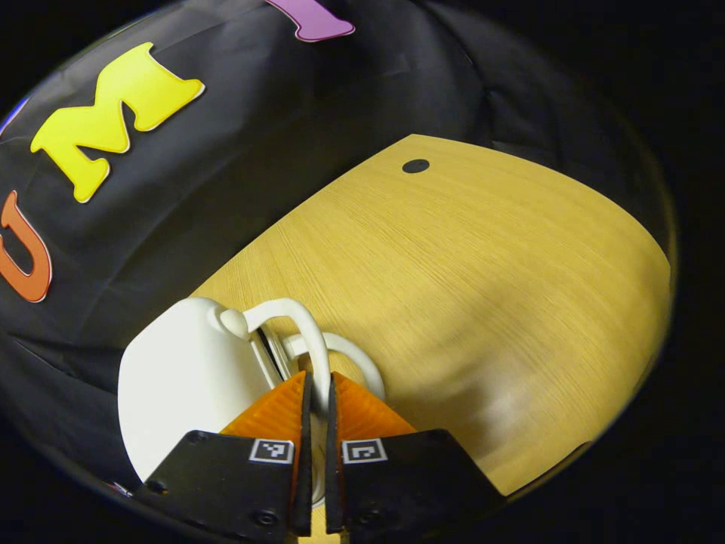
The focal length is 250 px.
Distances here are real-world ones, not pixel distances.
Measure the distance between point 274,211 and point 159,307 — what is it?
38.7 cm

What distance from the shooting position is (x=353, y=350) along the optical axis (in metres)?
0.210

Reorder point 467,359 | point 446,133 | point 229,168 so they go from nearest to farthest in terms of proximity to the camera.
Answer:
point 467,359 → point 229,168 → point 446,133

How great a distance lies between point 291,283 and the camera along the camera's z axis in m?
0.347

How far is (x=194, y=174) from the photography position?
32.2 centimetres

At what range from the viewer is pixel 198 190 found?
1.132 ft

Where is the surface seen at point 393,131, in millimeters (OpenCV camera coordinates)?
(91, -383, 494)

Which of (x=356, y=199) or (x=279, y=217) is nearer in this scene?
(x=356, y=199)

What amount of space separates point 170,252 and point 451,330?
515 millimetres

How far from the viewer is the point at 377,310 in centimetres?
27.0

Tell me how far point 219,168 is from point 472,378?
19.88 inches

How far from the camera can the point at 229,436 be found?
0.058m

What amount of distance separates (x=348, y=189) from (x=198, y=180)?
286 millimetres

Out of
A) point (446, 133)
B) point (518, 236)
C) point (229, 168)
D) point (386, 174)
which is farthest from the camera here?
point (446, 133)

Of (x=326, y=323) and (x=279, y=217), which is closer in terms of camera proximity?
(x=326, y=323)

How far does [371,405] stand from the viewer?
0.103 metres

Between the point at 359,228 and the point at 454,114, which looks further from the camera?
the point at 454,114

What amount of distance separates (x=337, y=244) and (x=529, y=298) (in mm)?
276

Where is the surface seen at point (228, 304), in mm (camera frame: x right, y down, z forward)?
(-232, 65, 371)

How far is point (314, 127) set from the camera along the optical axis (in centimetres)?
39.3

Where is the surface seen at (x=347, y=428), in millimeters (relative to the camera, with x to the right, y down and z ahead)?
(-3, 74, 82)

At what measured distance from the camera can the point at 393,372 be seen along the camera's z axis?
0.710 ft

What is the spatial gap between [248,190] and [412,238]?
0.325 meters
